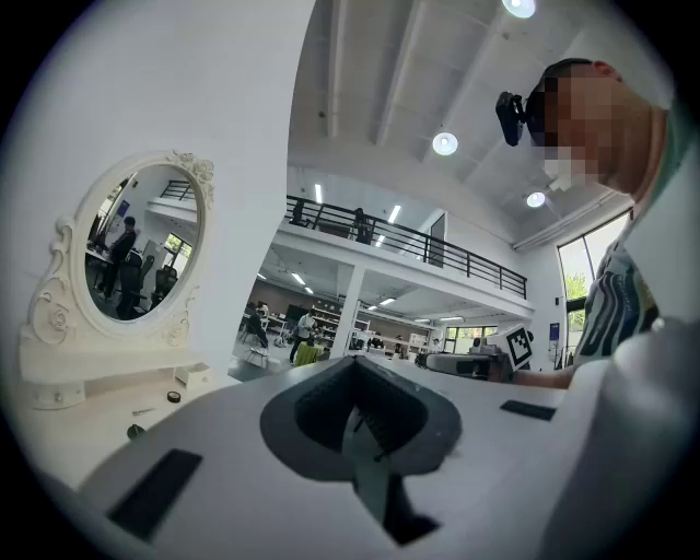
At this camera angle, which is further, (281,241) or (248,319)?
(248,319)

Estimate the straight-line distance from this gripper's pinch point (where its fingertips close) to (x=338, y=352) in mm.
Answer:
3008

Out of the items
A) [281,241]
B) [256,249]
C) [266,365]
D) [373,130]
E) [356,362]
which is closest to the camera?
[356,362]

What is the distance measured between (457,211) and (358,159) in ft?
10.635

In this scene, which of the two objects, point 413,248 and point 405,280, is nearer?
point 405,280

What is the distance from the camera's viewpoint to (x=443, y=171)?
156.00 inches

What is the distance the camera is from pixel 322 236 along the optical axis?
3.224 m

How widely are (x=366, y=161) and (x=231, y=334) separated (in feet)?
16.281

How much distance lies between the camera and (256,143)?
2.223 ft

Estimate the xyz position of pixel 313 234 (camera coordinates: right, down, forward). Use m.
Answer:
(-0.779, -0.866, 3.227)

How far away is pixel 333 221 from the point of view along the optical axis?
11.624 feet

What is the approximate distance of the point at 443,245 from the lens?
383.8 centimetres

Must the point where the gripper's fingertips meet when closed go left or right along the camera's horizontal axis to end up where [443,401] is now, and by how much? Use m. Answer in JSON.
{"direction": "right", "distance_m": 0.027}

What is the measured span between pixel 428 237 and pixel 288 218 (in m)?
3.376

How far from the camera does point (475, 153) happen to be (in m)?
3.094

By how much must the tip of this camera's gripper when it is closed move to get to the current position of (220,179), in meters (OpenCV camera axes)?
(-0.594, -0.489, 0.446)

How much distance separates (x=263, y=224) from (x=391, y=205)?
186.33 inches

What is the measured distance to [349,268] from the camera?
139.81 inches

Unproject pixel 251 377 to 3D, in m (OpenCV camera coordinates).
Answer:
(-1.589, 1.587, 2.129)

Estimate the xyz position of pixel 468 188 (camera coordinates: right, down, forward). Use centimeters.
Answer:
(354.2, -270.0, 404.8)

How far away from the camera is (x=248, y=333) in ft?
13.715

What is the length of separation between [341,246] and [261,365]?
269.7 cm

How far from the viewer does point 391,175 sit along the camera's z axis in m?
4.129

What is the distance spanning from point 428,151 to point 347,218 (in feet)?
9.692

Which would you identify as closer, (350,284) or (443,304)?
(350,284)

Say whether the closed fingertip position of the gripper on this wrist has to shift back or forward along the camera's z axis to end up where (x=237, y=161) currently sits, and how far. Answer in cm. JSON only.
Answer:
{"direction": "forward", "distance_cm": 50.1}

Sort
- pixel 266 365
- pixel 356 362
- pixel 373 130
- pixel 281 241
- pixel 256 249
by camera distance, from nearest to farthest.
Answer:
pixel 356 362, pixel 256 249, pixel 266 365, pixel 281 241, pixel 373 130
